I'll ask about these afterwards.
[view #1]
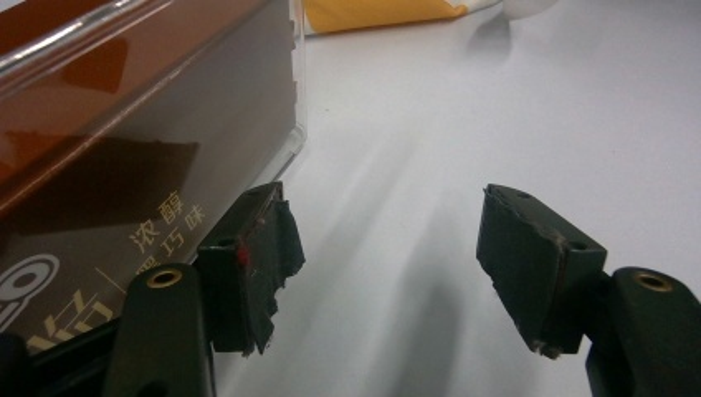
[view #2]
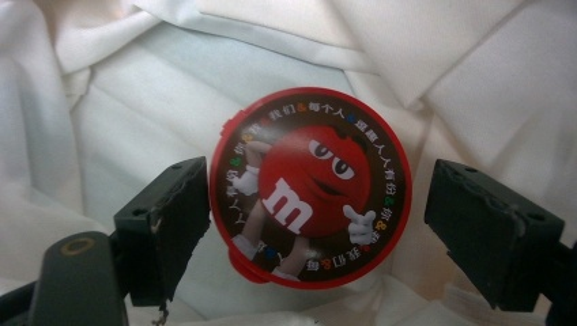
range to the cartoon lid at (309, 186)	86 millimetres
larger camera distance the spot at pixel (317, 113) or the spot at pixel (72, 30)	the spot at pixel (72, 30)
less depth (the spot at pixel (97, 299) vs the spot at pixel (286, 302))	the spot at pixel (97, 299)
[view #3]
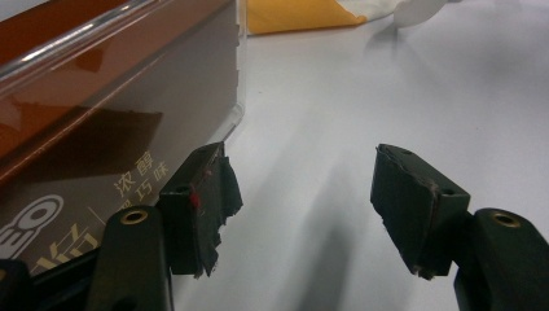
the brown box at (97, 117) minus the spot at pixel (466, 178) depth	-73 millimetres
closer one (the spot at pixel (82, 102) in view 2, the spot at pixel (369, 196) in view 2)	the spot at pixel (369, 196) in view 2
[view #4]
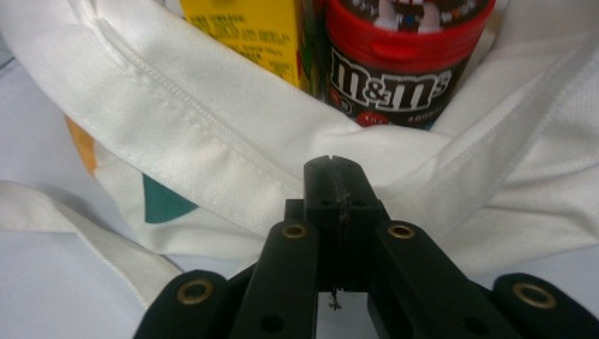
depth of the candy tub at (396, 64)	115 millimetres
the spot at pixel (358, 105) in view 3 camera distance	166 millimetres
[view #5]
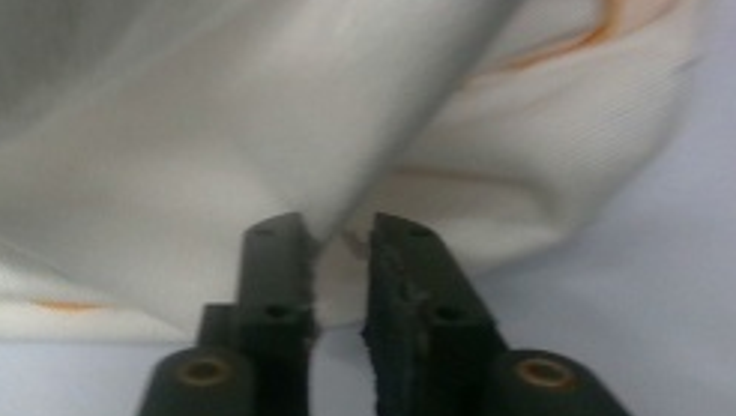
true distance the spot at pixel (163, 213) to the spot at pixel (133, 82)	29 millimetres
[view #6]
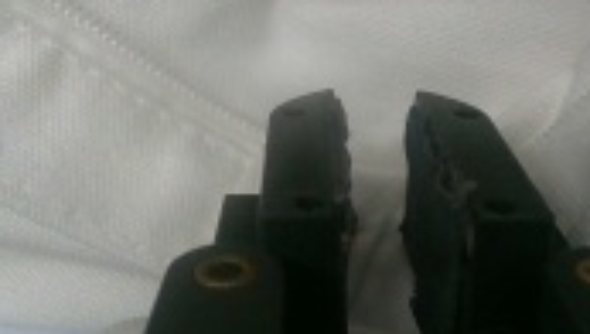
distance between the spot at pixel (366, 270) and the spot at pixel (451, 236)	28 millimetres
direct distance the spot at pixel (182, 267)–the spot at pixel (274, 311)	11 millimetres
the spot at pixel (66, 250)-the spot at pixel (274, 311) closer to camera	the spot at pixel (274, 311)
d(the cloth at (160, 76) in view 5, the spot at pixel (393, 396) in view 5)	88 millimetres
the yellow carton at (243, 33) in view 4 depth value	115 millimetres
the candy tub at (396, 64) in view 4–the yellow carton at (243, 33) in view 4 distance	58 millimetres
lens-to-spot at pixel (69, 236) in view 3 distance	73 millimetres
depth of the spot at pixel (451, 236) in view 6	76 millimetres
